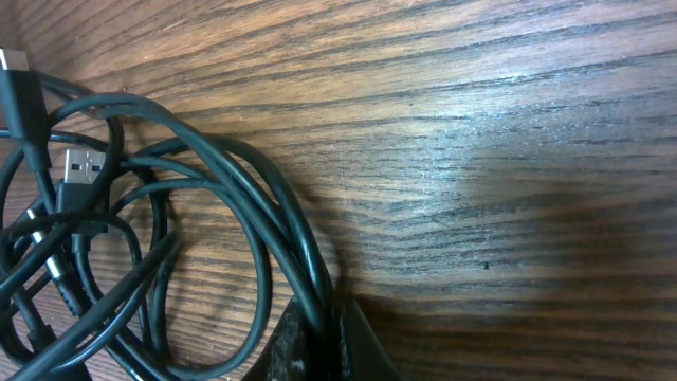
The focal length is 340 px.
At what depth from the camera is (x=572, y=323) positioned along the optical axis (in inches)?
3.00

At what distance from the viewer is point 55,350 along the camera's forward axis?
107 millimetres

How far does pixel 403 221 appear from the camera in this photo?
0.307 feet

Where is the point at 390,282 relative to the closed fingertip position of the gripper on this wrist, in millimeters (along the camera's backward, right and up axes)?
(0, 16, 9)

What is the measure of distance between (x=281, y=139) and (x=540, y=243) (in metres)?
0.078

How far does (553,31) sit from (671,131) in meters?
0.032

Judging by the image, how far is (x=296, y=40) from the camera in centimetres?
10.9

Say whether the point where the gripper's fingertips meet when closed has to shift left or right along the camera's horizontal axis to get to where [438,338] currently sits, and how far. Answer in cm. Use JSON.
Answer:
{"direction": "right", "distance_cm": 2.7}

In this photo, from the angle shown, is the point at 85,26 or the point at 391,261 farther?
the point at 85,26

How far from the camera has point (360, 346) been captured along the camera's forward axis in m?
0.066

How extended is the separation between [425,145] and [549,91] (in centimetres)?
3.0

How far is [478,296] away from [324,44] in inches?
3.27

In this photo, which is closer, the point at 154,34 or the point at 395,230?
the point at 395,230

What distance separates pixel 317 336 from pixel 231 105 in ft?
0.279

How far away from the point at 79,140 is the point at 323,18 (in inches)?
4.85

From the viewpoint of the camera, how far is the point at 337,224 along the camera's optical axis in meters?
0.102

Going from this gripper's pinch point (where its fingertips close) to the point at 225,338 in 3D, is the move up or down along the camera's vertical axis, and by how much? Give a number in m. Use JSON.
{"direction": "down", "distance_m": 0.019}

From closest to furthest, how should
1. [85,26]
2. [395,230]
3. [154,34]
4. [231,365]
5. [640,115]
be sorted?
1. [640,115]
2. [395,230]
3. [231,365]
4. [154,34]
5. [85,26]

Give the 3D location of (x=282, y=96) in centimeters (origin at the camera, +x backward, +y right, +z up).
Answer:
(-11.1, -1.7, 3.0)

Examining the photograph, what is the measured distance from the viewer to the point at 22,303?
12.6cm

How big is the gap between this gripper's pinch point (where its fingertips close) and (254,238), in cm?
3.5

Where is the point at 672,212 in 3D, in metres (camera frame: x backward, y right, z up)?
(-0.069, 0.068, -0.005)

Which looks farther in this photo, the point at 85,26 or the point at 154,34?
the point at 85,26

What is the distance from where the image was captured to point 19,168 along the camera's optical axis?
0.627 ft

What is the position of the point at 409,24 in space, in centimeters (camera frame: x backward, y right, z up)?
(-9.2, 2.0, 4.4)

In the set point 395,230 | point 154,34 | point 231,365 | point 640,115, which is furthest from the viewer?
point 154,34

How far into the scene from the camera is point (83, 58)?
6.39 inches
